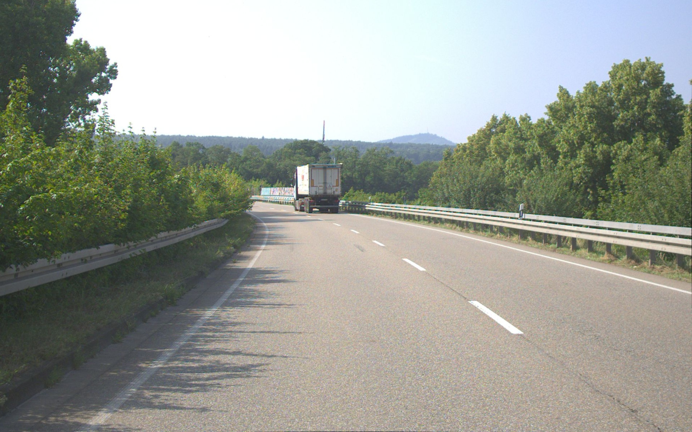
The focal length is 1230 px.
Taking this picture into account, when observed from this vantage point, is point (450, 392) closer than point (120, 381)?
Yes

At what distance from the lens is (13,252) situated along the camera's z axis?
449 inches

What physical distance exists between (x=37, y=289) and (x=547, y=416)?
6443mm

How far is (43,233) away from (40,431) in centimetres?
386

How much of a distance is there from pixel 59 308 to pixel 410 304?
5.32m

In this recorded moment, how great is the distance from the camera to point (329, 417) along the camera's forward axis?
8616 millimetres

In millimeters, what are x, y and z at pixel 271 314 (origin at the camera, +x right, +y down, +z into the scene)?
(-935, 1321, 15923)

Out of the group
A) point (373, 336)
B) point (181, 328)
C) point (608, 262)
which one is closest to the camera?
point (373, 336)

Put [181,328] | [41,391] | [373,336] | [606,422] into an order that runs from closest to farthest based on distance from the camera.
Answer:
[606,422] → [41,391] → [373,336] → [181,328]

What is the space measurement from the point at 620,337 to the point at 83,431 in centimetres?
689

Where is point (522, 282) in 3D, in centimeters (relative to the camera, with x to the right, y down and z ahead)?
(310, 121, 2146)

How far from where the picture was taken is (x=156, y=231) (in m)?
18.3

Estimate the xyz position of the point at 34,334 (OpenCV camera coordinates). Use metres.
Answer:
(-2.87, 1.13, 11.46)

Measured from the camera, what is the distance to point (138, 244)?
60.1 ft

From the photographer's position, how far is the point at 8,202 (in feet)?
34.8

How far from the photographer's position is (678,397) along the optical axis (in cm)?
936

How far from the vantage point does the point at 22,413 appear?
8700 millimetres

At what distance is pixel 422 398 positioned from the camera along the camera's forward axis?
364 inches

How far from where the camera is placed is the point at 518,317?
1518 cm

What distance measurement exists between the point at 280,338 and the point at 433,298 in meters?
5.44

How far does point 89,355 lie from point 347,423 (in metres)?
3.62

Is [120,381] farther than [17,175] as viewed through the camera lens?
No
